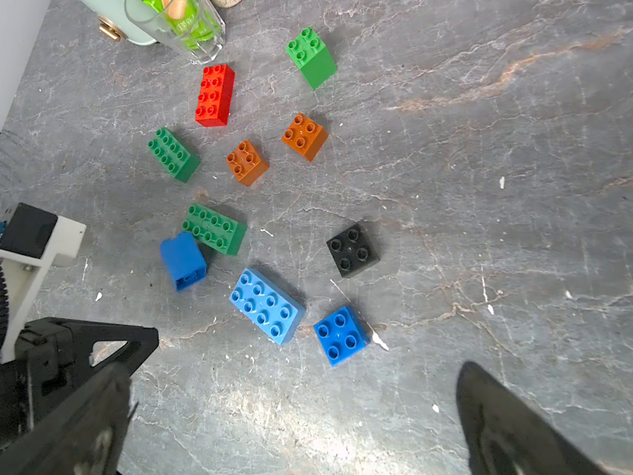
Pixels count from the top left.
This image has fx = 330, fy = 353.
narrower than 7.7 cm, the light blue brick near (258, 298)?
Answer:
yes
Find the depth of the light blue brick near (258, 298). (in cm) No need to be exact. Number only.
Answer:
30
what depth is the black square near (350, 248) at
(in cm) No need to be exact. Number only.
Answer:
27
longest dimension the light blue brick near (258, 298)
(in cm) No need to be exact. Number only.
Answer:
7
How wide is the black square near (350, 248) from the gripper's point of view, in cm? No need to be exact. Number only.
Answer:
3
